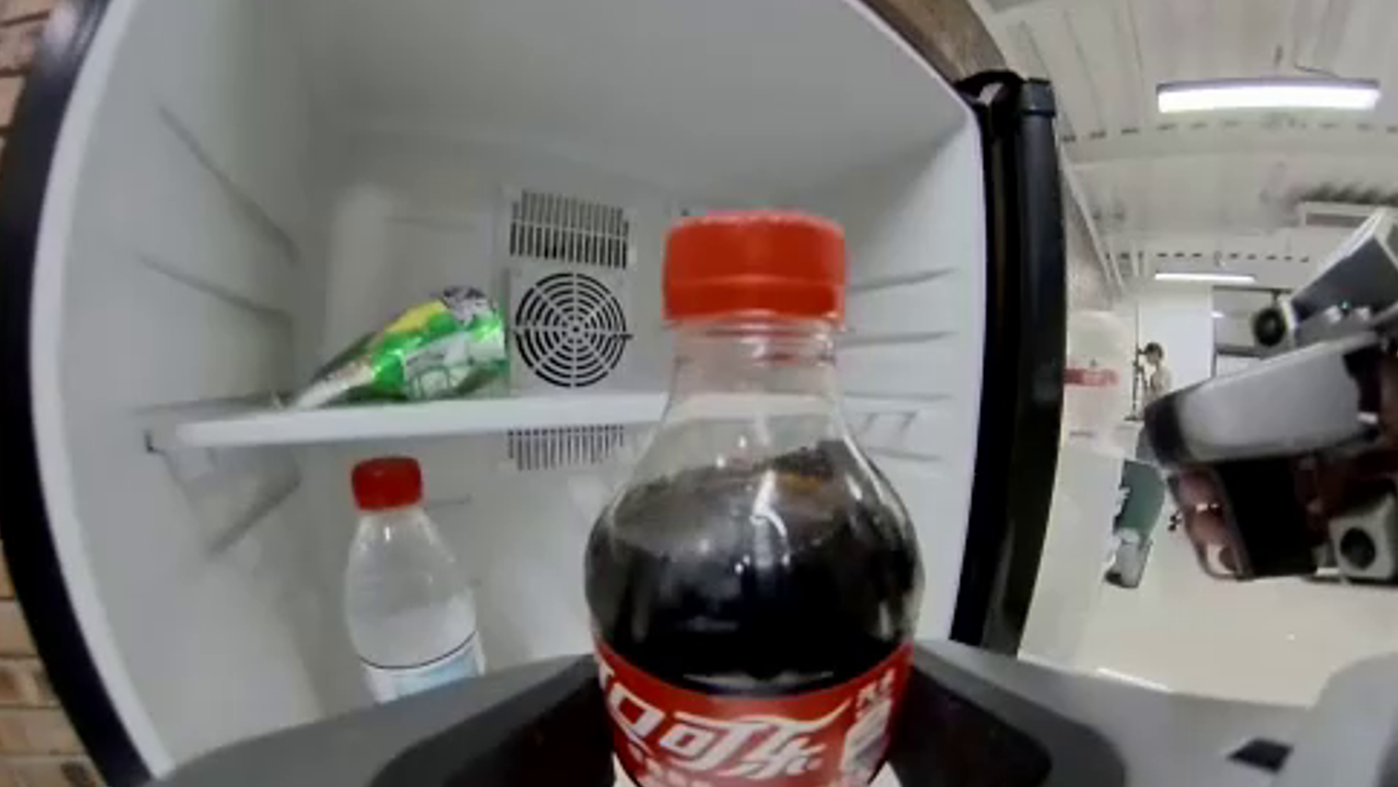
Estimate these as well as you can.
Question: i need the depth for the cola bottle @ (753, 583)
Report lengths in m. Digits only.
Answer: 0.070

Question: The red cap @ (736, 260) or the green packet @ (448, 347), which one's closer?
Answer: red cap

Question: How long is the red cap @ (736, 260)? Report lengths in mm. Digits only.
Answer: 35

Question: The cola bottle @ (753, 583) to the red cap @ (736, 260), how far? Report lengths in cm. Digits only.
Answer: 5.7

